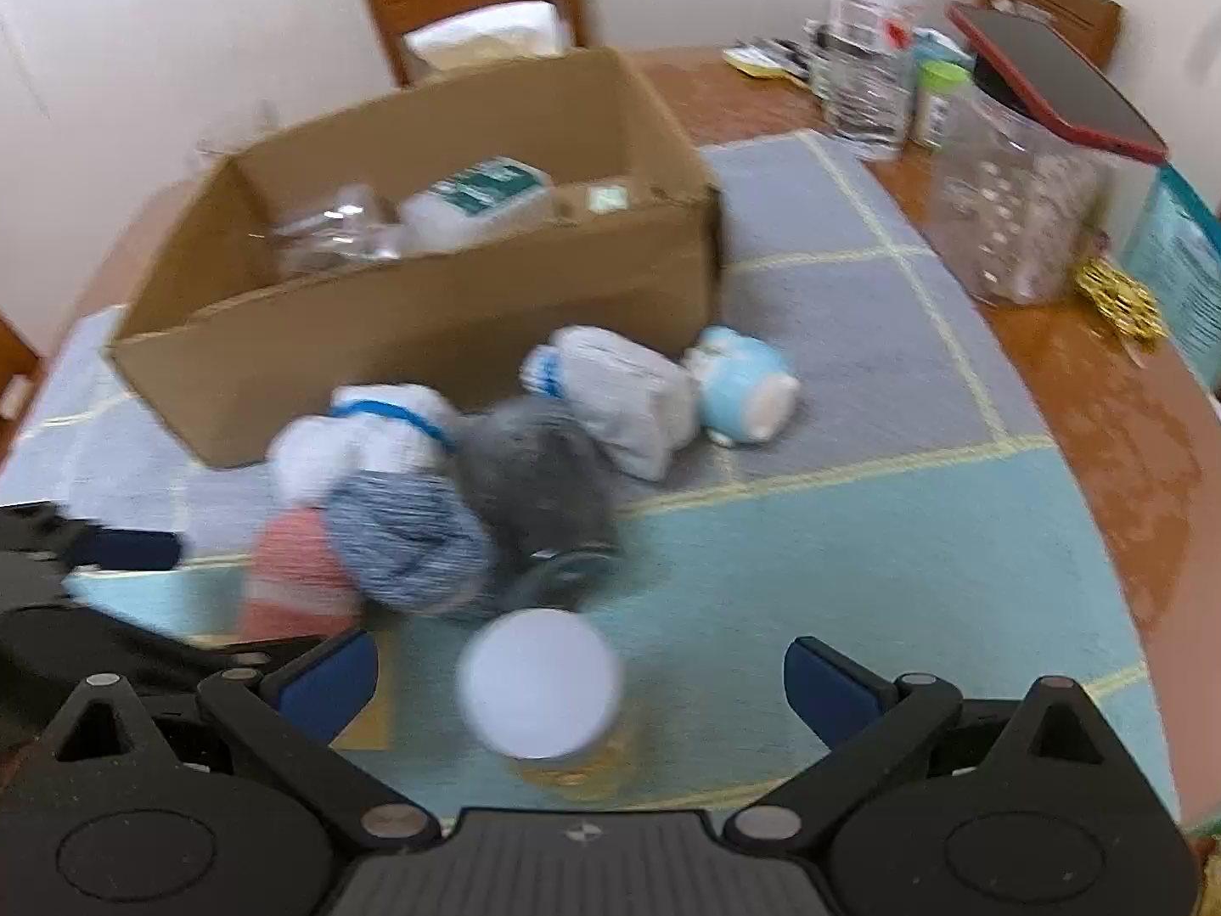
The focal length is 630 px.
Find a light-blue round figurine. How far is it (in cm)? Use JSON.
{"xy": [748, 386], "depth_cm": 25.4}
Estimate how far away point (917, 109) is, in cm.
40.3
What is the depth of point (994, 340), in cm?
29.8
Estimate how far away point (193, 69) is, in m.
0.871
